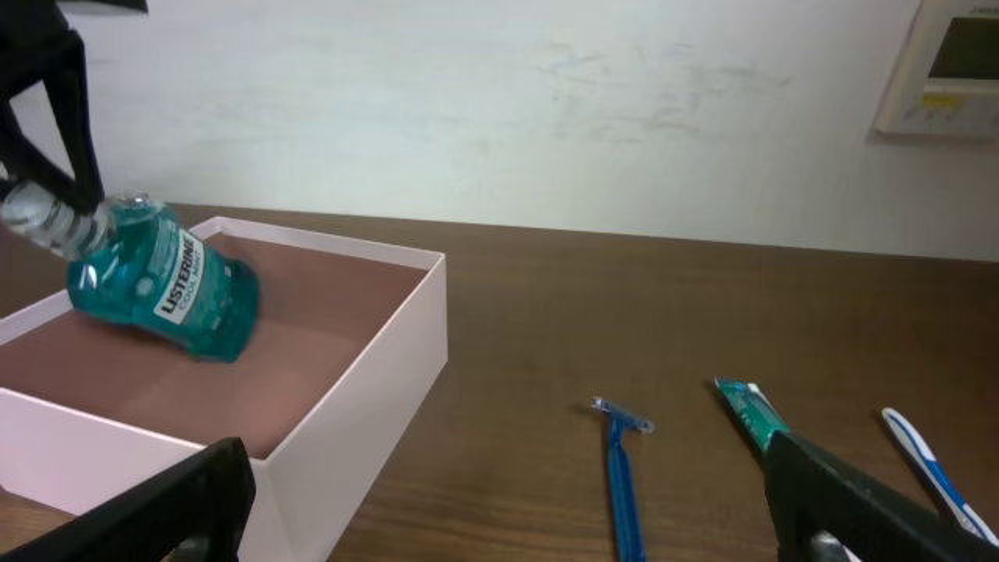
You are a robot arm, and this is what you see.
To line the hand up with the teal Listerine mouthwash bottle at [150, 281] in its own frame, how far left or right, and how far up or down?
19.6 cm to the left, 4.8 cm down
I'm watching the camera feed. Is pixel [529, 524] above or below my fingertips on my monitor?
below
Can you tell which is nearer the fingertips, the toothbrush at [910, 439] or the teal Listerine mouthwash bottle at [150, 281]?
the teal Listerine mouthwash bottle
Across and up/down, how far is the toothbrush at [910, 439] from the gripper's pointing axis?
26.7 cm to the right, 15.7 cm down
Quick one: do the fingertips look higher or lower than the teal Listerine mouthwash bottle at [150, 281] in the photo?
lower
